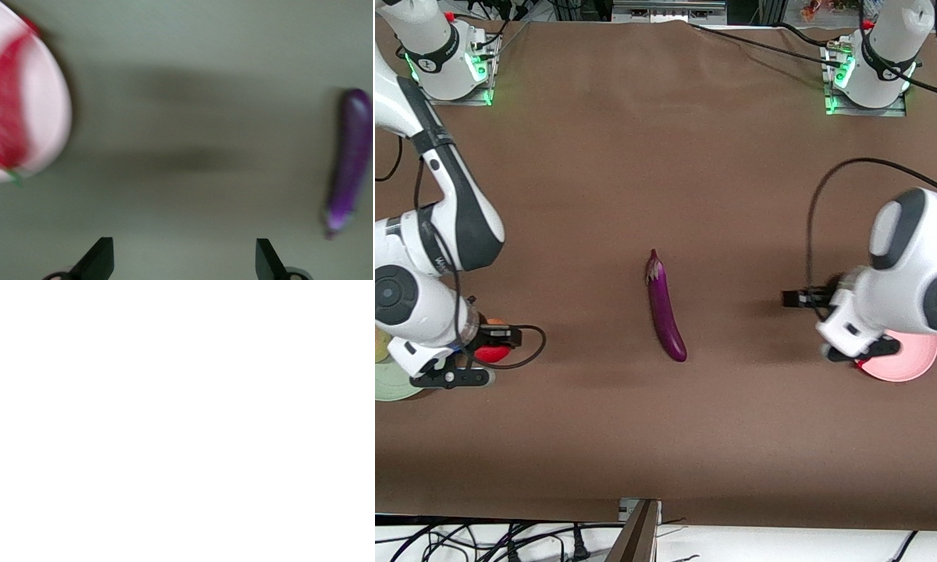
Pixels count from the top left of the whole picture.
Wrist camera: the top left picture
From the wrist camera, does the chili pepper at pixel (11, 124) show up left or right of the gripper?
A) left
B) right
A
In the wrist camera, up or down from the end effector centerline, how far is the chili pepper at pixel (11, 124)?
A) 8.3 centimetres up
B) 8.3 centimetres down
A
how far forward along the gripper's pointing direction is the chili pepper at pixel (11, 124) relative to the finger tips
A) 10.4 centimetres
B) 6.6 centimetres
A
